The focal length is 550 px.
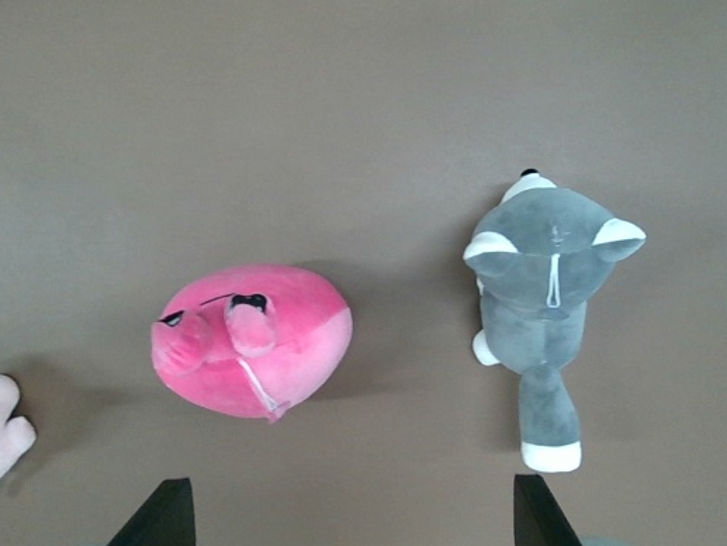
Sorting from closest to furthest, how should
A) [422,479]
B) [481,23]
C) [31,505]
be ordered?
[481,23] → [422,479] → [31,505]

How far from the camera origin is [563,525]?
4.51 inches

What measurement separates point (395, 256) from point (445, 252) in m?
0.053

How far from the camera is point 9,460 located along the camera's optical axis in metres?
0.618

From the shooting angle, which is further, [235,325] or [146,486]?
[146,486]

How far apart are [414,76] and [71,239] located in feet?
1.379

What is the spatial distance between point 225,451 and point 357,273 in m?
0.256

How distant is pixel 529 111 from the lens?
561 mm

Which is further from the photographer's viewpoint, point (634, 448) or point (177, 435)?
point (177, 435)

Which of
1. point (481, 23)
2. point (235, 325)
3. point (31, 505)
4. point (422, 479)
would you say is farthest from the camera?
point (31, 505)

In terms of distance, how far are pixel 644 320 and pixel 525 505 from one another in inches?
19.74

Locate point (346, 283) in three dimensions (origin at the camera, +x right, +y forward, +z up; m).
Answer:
(-0.018, 0.596, -0.012)

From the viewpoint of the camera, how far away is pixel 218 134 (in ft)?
1.963

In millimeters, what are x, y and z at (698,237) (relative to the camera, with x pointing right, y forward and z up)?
(351, 551, 38)

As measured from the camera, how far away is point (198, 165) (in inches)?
23.75

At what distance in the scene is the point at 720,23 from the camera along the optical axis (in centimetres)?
53.4

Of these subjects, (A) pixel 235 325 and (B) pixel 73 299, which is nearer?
(A) pixel 235 325

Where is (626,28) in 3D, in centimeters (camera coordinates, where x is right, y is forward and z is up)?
(26.8, 54.4, 24.9)

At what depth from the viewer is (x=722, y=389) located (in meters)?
0.559

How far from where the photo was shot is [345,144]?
23.01 inches

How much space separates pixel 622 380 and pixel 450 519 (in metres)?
0.246

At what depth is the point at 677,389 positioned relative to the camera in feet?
1.853

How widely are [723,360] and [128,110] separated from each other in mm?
697
